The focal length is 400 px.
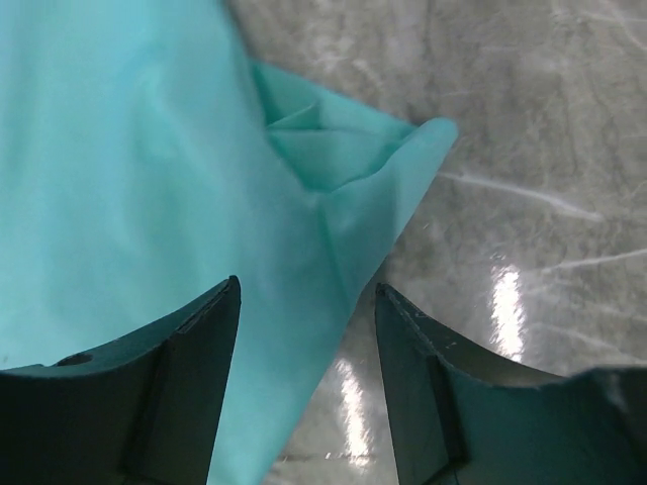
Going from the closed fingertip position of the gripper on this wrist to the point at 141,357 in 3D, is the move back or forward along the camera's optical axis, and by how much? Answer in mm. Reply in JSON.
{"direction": "back", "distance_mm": 74}

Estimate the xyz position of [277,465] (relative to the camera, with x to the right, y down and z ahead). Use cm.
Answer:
(-2.1, 10.6, 18.9)

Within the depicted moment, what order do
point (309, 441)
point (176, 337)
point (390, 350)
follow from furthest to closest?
1. point (309, 441)
2. point (390, 350)
3. point (176, 337)

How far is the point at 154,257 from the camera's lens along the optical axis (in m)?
0.189

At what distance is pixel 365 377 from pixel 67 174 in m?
0.173

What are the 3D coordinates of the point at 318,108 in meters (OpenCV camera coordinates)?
(-0.001, -0.059, 0.171)

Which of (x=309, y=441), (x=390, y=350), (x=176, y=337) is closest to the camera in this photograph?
(x=176, y=337)

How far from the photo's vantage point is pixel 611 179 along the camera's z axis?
6.18 inches

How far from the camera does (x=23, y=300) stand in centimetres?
19.3

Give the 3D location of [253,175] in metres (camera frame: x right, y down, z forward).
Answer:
(-0.029, -0.029, 0.166)

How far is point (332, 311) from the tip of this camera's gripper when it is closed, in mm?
25

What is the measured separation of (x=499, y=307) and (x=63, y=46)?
23.1cm

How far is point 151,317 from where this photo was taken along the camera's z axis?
18.6 centimetres

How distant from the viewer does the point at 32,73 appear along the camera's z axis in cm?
18.6

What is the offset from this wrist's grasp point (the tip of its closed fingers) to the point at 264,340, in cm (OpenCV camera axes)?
(-1.9, 2.4, 2.3)

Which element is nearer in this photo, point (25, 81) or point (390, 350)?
point (390, 350)

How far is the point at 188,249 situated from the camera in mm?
183

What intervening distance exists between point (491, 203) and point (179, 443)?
14.3 centimetres

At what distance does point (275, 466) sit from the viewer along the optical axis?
0.622 feet

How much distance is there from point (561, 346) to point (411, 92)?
124 millimetres

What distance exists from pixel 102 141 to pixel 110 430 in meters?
0.163

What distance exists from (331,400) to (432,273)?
7.5 cm

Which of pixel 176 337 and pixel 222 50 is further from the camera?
pixel 222 50

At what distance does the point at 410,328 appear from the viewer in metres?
0.097

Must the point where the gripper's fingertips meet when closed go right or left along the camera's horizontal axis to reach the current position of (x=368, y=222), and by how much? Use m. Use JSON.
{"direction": "right", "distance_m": 0.025}

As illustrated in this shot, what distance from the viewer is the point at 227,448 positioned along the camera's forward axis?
0.584 feet

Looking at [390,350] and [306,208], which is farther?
[306,208]
